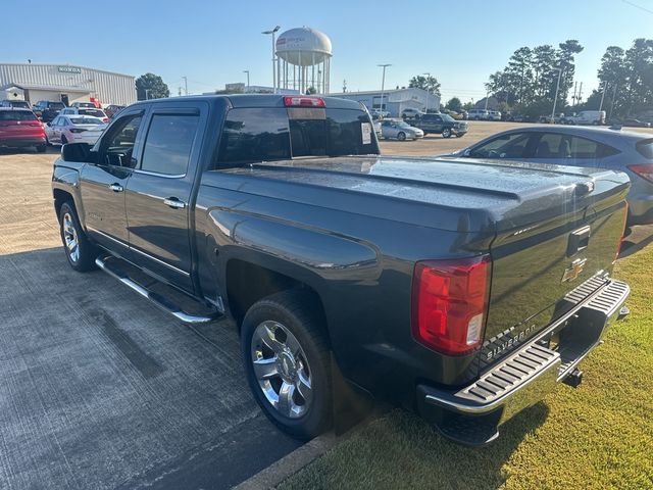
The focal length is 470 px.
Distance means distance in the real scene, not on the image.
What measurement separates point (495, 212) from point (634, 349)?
2646mm

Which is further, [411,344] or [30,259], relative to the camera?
[30,259]

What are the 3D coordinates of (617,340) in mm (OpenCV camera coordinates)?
(2360, 773, 3797)

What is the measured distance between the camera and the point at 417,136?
3359cm

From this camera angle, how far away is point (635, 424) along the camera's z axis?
2.82 meters

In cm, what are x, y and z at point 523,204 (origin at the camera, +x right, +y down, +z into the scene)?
(85, -17, 202)

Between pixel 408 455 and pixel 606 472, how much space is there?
103cm

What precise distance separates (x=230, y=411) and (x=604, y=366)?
8.81 ft

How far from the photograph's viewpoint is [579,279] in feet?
8.68

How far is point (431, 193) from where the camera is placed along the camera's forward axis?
2.20 m

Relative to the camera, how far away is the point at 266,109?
3564 mm

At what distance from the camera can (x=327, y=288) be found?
2273 mm

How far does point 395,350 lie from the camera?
2.08m

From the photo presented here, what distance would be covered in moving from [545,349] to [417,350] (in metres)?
0.77

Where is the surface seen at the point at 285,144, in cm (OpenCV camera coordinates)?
(-33, -80, 374)

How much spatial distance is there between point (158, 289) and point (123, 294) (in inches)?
16.0

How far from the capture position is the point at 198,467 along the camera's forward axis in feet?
8.36

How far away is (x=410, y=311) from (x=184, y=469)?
156cm

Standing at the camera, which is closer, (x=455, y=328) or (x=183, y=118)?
(x=455, y=328)

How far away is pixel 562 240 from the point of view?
2.31 m

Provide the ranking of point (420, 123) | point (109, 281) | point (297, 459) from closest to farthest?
1. point (297, 459)
2. point (109, 281)
3. point (420, 123)

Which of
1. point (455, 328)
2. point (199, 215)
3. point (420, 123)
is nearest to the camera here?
point (455, 328)

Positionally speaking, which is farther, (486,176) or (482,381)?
(486,176)
